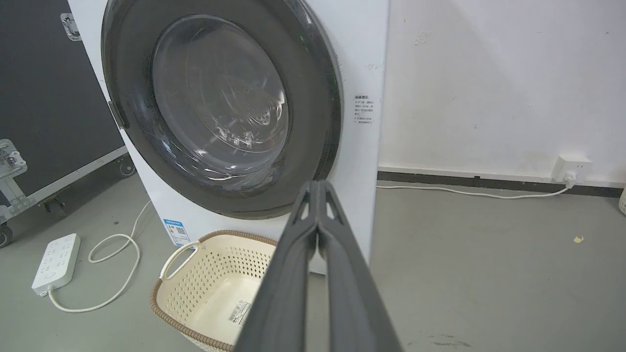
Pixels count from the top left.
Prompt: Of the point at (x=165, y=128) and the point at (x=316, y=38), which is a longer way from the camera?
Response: point at (x=165, y=128)

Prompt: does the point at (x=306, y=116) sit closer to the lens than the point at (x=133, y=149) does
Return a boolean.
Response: true

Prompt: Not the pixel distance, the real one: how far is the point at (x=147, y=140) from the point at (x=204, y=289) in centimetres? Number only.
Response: 40.6

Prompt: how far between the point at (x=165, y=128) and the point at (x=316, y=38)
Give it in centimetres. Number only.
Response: 40.5

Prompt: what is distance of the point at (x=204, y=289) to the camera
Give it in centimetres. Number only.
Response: 63.1

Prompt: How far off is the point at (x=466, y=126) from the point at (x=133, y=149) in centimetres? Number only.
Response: 106.5

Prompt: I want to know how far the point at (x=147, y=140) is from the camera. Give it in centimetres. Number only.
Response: 52.7

